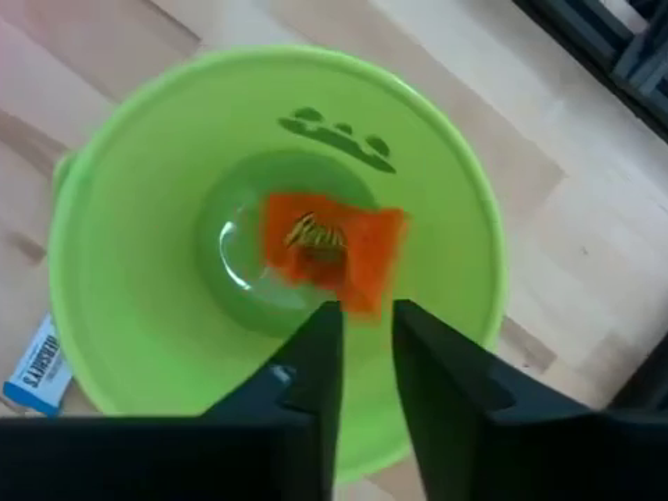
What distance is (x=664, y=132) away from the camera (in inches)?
10.33

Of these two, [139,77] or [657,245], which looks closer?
[139,77]

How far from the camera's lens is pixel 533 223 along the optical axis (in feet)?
0.877

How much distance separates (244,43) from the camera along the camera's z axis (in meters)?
0.246

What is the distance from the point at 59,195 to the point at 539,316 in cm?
25.6

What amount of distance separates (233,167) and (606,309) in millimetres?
238

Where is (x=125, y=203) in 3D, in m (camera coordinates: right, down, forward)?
(-0.076, -0.017, 0.164)

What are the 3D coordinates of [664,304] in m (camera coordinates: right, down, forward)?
(0.205, 0.033, 0.278)

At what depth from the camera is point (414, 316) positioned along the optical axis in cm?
9.5

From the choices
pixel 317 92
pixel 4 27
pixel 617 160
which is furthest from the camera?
pixel 617 160

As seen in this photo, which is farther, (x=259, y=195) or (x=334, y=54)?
(x=259, y=195)

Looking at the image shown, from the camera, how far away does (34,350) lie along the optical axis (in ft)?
0.814

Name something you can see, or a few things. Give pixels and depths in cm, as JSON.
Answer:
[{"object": "green cup", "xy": [121, 221], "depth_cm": 16.5}]

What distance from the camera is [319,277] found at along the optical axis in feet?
0.773

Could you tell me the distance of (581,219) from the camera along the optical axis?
0.269 metres

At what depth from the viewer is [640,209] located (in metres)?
0.271

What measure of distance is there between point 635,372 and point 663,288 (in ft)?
0.180
